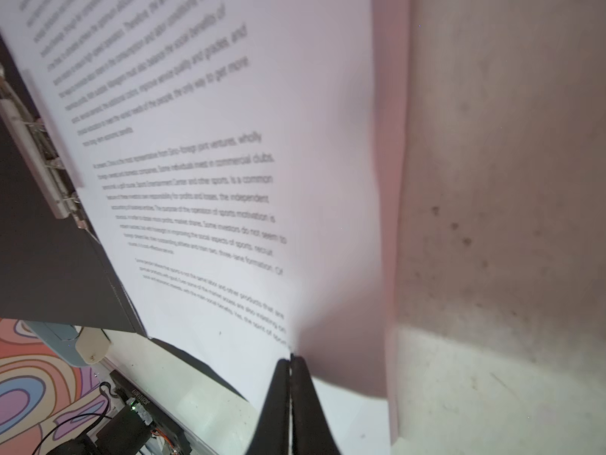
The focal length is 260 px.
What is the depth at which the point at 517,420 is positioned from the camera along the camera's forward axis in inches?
3.50

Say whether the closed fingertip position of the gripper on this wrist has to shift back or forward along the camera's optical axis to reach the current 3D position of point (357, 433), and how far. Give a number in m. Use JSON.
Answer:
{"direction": "forward", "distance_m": 0.034}

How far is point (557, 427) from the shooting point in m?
0.083

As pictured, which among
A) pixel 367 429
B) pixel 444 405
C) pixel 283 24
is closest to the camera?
pixel 283 24

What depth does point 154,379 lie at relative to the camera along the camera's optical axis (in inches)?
13.07

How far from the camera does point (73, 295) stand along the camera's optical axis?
245 mm

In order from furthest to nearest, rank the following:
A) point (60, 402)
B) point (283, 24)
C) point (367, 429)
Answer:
point (60, 402) > point (367, 429) > point (283, 24)

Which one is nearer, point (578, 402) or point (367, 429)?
point (578, 402)

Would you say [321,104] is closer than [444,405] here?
Yes

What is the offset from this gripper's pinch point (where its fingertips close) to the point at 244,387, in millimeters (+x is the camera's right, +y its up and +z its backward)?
(-31, -45, -66)

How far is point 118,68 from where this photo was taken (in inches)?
3.84

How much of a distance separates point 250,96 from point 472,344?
0.100m

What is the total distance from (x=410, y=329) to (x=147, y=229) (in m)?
0.139

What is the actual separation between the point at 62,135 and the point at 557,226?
23.3 centimetres

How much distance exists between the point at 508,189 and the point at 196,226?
4.26 inches

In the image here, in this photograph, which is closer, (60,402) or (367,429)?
(367,429)

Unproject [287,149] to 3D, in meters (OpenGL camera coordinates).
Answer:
(-0.005, 0.021, -0.073)

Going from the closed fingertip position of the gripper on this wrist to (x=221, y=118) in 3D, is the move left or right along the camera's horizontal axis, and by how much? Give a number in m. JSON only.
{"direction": "left", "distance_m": 0.020}

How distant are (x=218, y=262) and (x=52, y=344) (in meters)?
0.387

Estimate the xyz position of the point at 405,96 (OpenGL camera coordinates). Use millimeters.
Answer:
(24, 30, -63)

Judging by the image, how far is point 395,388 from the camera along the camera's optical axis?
0.111m

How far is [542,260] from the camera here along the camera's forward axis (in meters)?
0.066

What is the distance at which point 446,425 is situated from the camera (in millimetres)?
105

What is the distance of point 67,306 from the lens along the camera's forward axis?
258mm

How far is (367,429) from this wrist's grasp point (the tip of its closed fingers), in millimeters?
62

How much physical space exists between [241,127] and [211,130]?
0.044 feet

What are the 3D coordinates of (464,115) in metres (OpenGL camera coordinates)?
(0.037, 0.024, -0.061)
